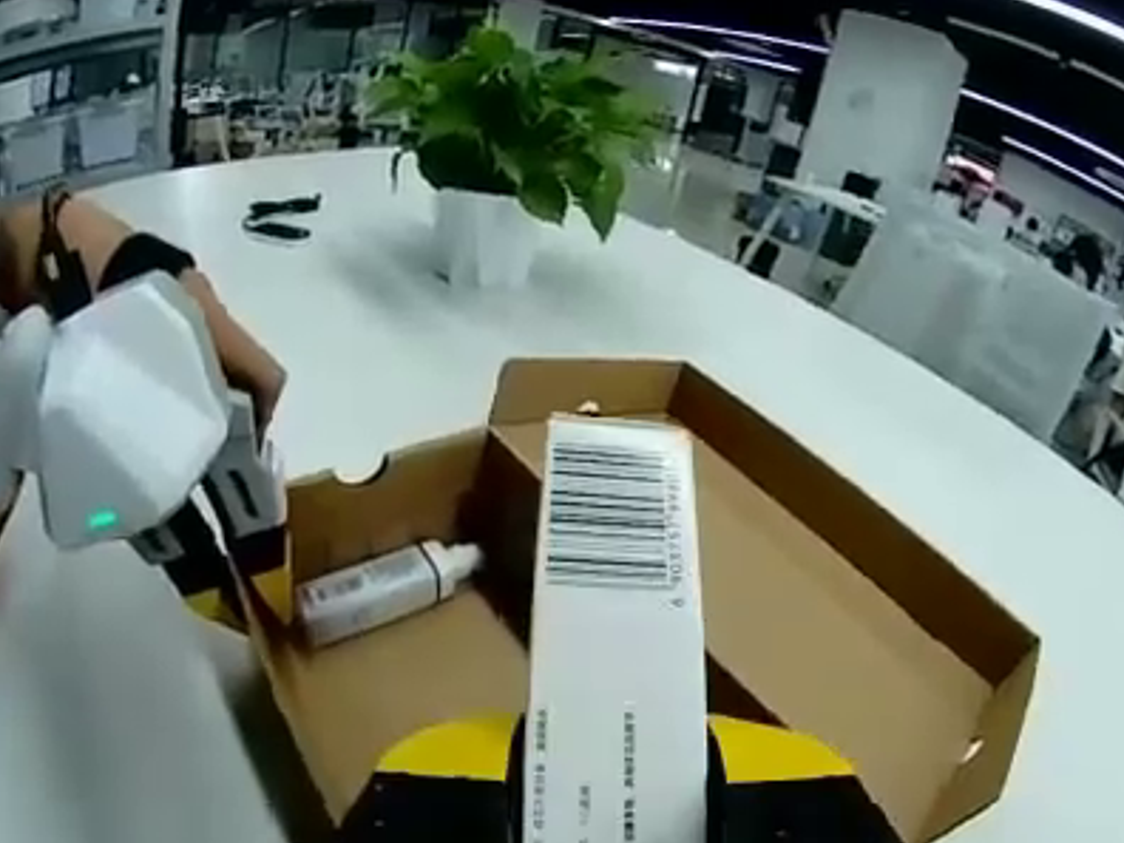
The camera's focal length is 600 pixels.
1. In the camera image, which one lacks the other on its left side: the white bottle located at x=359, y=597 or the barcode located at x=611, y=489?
The white bottle
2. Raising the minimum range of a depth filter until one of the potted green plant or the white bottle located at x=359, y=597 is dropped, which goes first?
The white bottle
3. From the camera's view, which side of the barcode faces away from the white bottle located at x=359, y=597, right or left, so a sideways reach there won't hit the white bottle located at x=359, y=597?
Right
